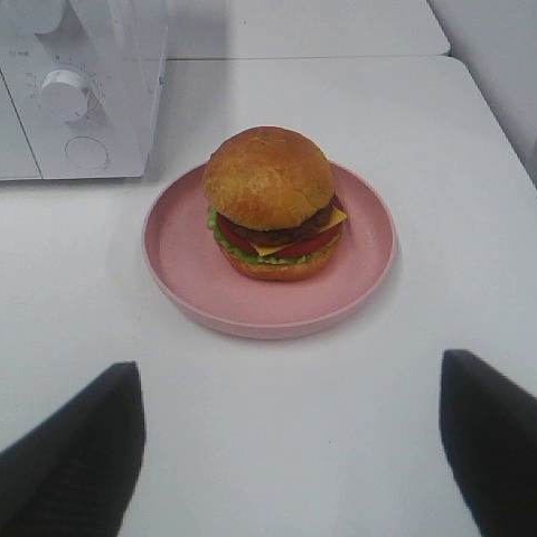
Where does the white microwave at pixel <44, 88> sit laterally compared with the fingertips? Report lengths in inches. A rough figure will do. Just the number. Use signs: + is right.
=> -7
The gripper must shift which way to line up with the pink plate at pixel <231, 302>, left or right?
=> left
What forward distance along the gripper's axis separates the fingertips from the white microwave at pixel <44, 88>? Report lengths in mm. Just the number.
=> 348
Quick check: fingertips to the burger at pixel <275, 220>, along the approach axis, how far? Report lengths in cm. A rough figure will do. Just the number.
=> 29
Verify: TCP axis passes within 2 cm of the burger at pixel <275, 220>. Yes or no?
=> No
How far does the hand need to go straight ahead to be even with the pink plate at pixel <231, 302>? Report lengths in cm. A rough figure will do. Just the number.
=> 29
